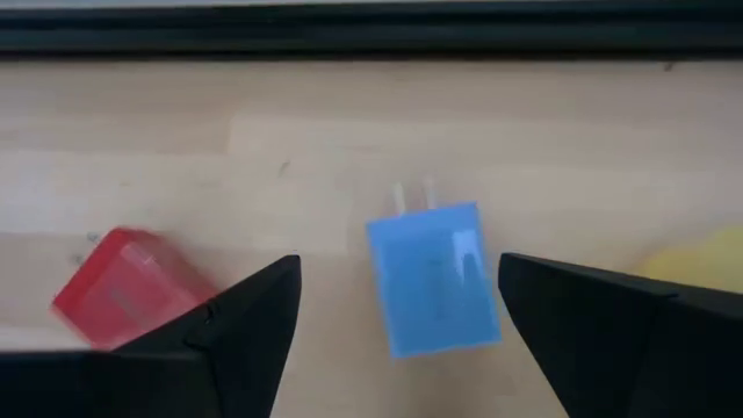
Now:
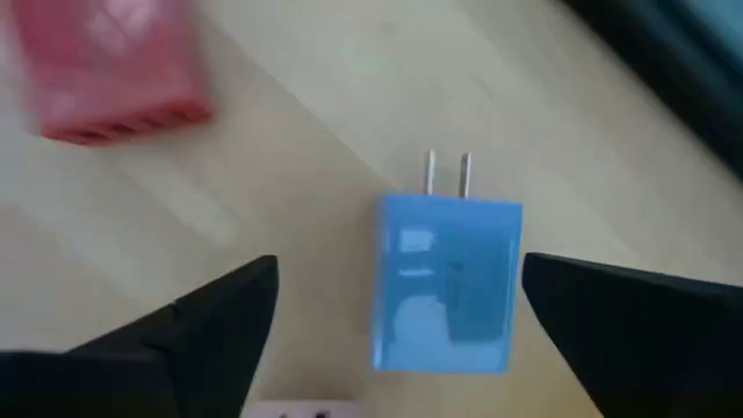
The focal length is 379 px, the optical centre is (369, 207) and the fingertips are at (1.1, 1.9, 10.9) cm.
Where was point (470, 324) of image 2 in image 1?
[457, 305]
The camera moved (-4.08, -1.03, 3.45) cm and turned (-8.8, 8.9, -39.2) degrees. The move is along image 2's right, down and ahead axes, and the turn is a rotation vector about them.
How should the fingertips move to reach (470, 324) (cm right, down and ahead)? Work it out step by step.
Same point in image 1: (457, 305)
Lens distortion: small
With the camera's turn undone = (457, 305) rotated by (8.8, -8.9, 39.2) degrees = (340, 261)
Disparity in x = 340 − 470 = -130 px
Pixels from centre = 340 − 369 = -29 px
Depth = (focal length × move right − pixels from centre × move ahead) ÷ disparity = (379 × (-4.08) − (-29) × 3.45) ÷ (-130) = (-1546.32 − (-100.05)) ÷ (-130) = -1446.27 ÷ (-130) = 11.1 cm
Right of the camera = (x − centre x) × depth ÷ focal length = (470 − 369) × 11.1 ÷ 379 = 3.0 cm
Down from the camera = (y − centre y) × depth ÷ focal length = (324 − 207) × 11.1 ÷ 379 = 3.4 cm
Offset = (right, down, depth) − fingertips = (3.0, 3.4, 11.1) − (1.1, 1.9, 10.9) = (1.9, 1.5, 0.2) cm
Between the fingers? maybe
